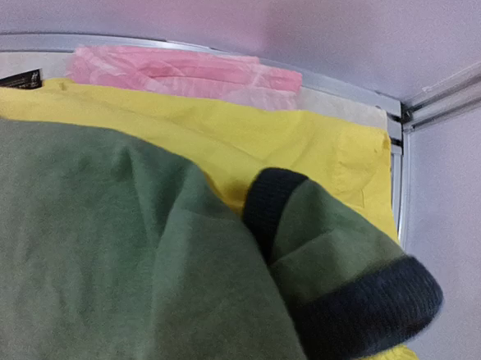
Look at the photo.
Going 20 cm along the direction the fingers point: short of the small black label still?
no

left/right distance from the fingertips to the small black label
16.7 cm to the left, roughly.

How far do you have to raise or lower the gripper, in its own frame, to point straight at the small black label?
I'd say 9.2 cm up.

